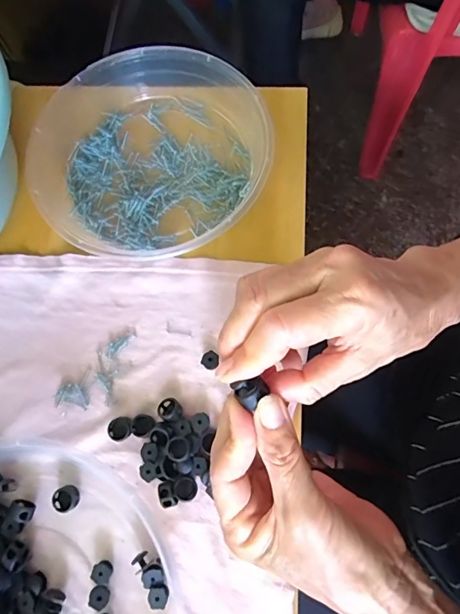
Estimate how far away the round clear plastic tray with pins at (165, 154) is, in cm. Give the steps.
Endpoints: (25, 152), (273, 152)
Actual span ≈ 22.0 cm
Span in pixels = 273 − 25 = 248 px
Focal length ≈ 420 px
Distance = focal length × actual span / span in pixels = 420 × 22.0 / 248 = 37.3 cm
